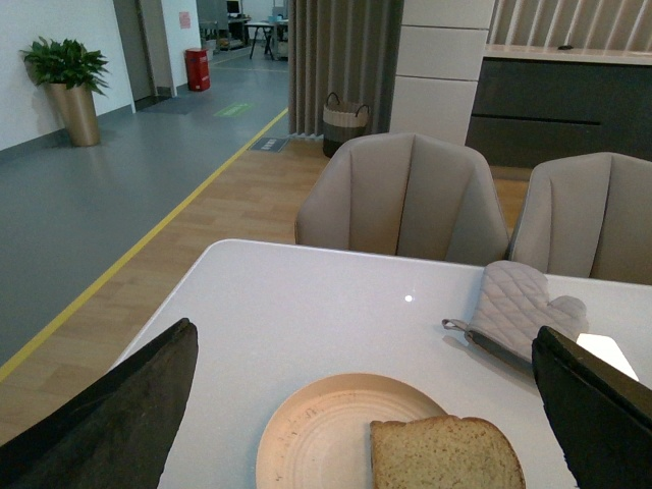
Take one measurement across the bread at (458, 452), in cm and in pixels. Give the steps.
Actual size ≈ 14.0 cm
Edge pixels: (371, 452), (514, 452)
Size in the image = 514 - 371 = 143 px
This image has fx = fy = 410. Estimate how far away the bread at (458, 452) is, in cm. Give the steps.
Distance from the camera = focal length × actual size / size in the image = 410 × 14.0 / 143 = 40.1 cm
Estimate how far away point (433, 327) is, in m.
0.62
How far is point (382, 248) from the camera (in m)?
0.90
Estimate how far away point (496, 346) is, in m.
0.55
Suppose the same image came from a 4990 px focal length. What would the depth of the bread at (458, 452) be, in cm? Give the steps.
Distance from the camera = focal length × actual size / size in the image = 4990 × 14.0 / 143 = 488.5 cm
